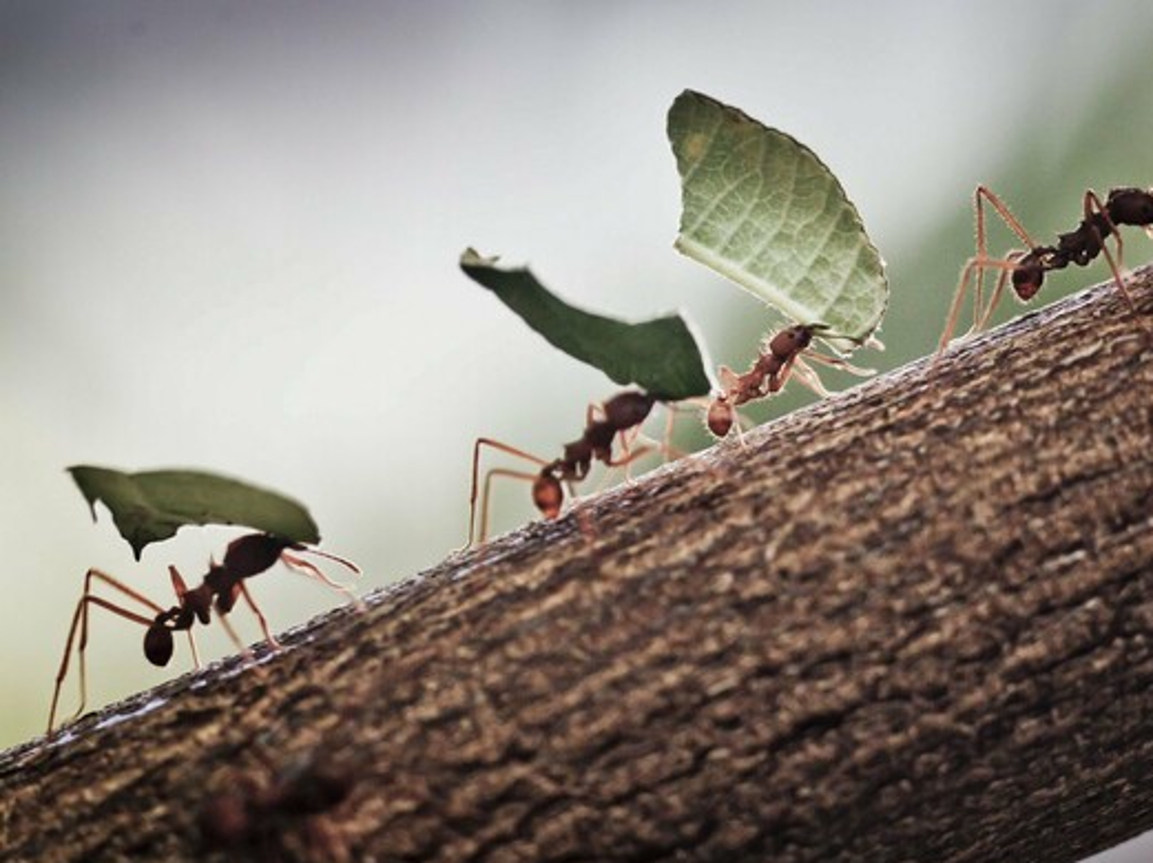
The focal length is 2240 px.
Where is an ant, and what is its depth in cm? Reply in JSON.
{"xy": [191, 602], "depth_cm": 9.9}
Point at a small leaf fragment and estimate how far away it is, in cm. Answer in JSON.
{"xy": [775, 220], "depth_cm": 8.9}
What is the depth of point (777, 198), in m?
0.089
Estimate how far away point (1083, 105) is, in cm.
13.0
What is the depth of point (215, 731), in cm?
7.9
